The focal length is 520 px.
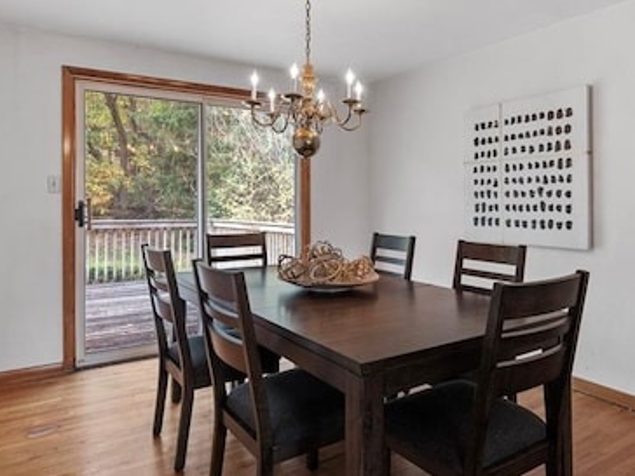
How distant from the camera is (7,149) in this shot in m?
3.35

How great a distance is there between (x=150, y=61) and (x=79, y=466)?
8.63 ft

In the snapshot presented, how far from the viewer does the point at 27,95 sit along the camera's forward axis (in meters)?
3.38

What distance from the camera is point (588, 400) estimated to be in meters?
2.98

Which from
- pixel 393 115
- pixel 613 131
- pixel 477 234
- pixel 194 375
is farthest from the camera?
pixel 393 115

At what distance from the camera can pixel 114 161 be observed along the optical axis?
147 inches

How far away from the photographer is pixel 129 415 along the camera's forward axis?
9.47ft

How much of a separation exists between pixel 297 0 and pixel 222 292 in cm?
183

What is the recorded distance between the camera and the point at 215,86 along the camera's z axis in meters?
3.97

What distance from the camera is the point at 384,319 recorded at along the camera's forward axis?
5.97ft

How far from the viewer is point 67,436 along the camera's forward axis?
266cm

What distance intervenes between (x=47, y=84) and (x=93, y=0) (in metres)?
0.85

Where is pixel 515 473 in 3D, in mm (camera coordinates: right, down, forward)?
(598, 700, 1577)

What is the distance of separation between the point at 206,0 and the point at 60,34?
125 cm

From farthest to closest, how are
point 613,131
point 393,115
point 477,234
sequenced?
1. point 393,115
2. point 477,234
3. point 613,131

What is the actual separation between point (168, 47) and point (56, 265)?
1670 mm

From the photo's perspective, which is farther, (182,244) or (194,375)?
(182,244)

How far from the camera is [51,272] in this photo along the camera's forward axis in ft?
11.6

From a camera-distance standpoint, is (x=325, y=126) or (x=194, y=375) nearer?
(x=194, y=375)

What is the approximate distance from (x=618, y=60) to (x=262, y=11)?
2.04m

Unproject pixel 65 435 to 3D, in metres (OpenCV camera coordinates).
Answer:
(-1.21, 0.94, 2.69)

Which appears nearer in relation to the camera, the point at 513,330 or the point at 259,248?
the point at 513,330

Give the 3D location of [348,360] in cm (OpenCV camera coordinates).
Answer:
(9, 32, 142)
